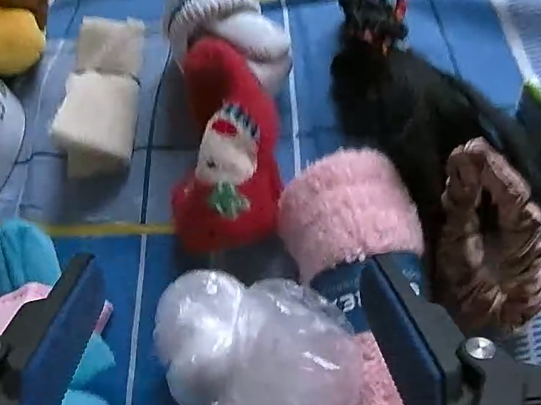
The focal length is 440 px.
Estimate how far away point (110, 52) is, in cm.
26.2
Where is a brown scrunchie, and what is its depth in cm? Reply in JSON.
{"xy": [492, 277], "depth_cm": 14.1}
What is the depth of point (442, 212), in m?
0.161
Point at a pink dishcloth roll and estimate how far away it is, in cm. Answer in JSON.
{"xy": [346, 209], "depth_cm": 15.4}
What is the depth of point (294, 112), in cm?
22.7
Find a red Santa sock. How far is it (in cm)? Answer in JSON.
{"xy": [227, 203], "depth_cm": 16.5}
